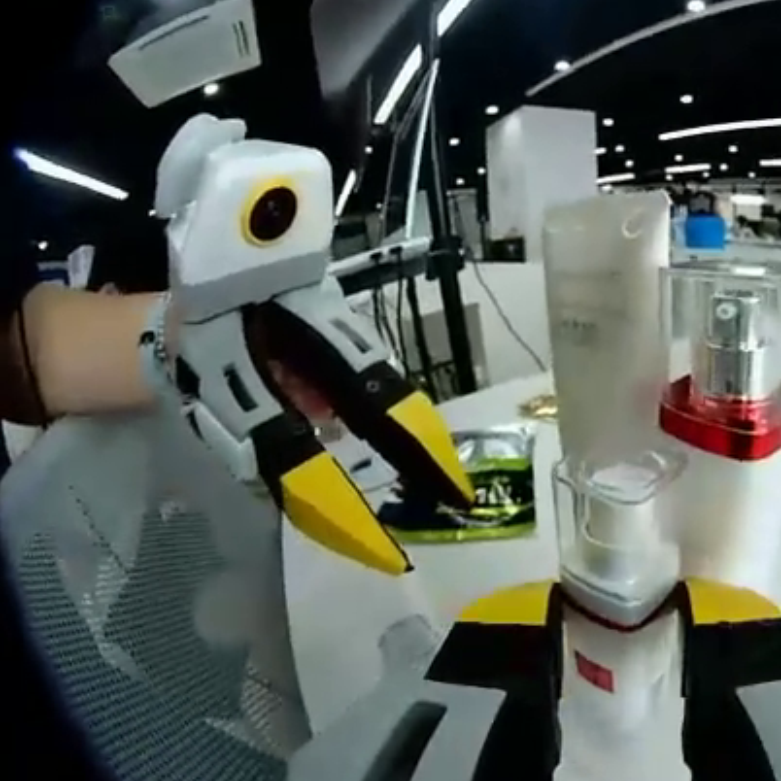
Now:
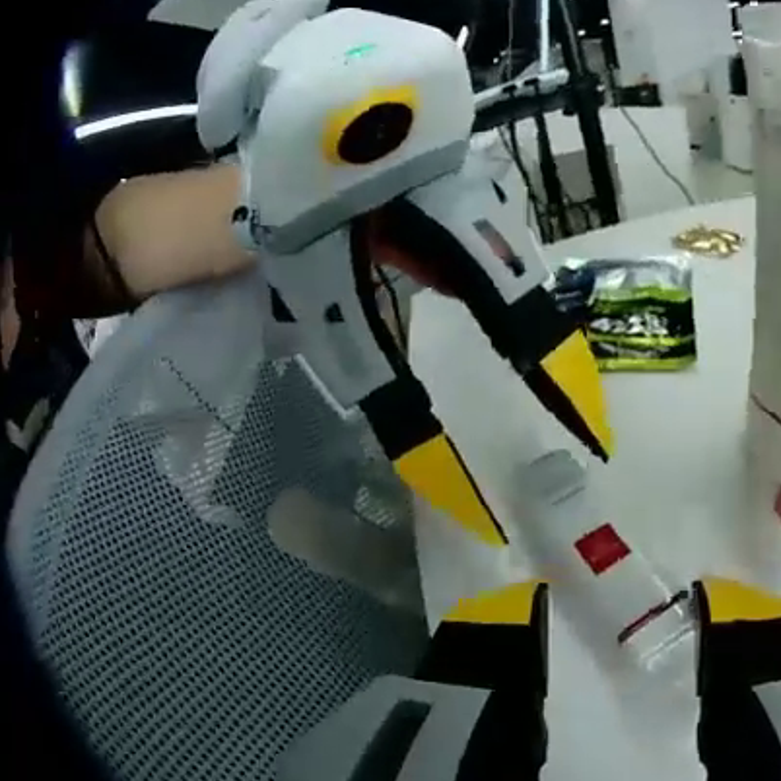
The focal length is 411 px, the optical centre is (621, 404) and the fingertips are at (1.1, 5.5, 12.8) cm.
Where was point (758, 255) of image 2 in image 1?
[559, 434]
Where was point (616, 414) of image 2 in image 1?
[464, 582]
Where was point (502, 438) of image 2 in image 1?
[365, 616]
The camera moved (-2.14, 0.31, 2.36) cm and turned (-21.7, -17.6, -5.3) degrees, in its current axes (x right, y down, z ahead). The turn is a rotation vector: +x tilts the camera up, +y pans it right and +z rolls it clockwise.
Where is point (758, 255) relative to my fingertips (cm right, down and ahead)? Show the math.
Same point in image 1: (559, 434)
Lens distortion: too large to triangulate
Depth ≈ 13.3 cm
Right of the camera ≈ 4.8 cm
Down from the camera ≈ -5.3 cm
From the fingertips = (right, down, depth) - fingertips = (4.8, -5.3, 13.3) - (1.1, 5.5, 12.8) = (3.7, -10.8, 0.5) cm
Between the fingers? no
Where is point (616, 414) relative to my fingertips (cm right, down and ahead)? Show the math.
Same point in image 1: (464, 582)
Lens distortion: too large to triangulate
Depth ≈ 22.1 cm
Right of the camera = (x - centre x) · depth / focal length = (616 - 621) · 22.1 / 411 = -0.3 cm
Down from the camera = (y - centre y) · depth / focal length = (414 - 404) · 22.1 / 411 = 0.5 cm
From the fingertips = (right, down, depth) - fingertips = (-0.3, 0.5, 22.1) - (1.1, 5.5, 12.8) = (-1.4, -5.0, 9.3) cm
Between the fingers? no
